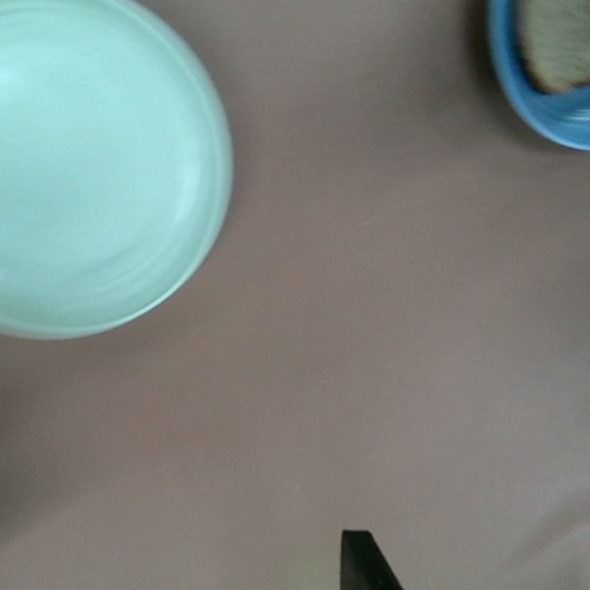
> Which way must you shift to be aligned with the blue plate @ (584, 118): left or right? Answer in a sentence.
Horizontally, the blue plate @ (584, 118) is offset from the gripper to the right.
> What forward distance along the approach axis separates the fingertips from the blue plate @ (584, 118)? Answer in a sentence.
For the fingertips to be even with the blue plate @ (584, 118), the arm must advance 9.6 in.
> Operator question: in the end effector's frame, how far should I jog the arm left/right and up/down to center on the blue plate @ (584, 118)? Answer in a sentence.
In the gripper's frame, pointing the fingers straight at the blue plate @ (584, 118) calls for a shift of 10.3 in right and 7.0 in up.
